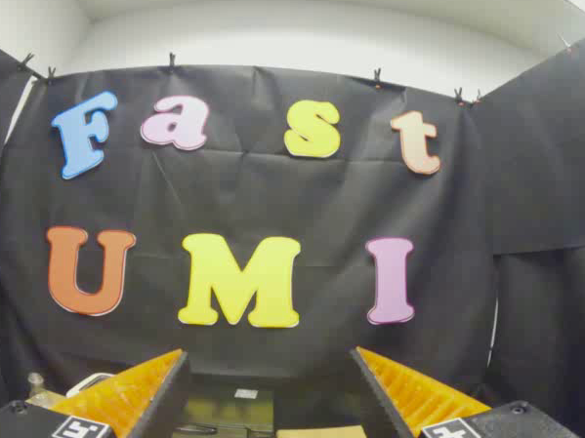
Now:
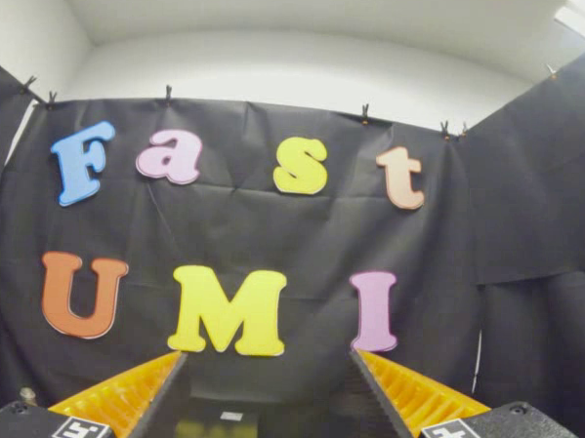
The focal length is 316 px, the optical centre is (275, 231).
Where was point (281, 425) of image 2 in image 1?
[297, 401]
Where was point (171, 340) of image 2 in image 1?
[182, 314]
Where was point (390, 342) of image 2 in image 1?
[407, 313]
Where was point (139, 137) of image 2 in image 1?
[142, 105]
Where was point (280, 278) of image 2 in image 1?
[294, 245]
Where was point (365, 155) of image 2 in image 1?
[379, 118]
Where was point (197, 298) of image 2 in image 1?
[208, 267]
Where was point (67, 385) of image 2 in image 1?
[76, 366]
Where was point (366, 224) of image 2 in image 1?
[381, 189]
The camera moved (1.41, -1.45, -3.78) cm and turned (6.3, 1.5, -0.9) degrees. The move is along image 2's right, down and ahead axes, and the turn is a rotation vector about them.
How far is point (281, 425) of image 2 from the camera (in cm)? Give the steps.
Match in image 1: (297, 401)
Lens distortion: too large to triangulate
Depth by eye ≈ 78.2 cm
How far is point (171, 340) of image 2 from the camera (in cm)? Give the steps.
Match in image 1: (182, 314)
Lens distortion: too large to triangulate
Depth by eye ≈ 84.3 cm
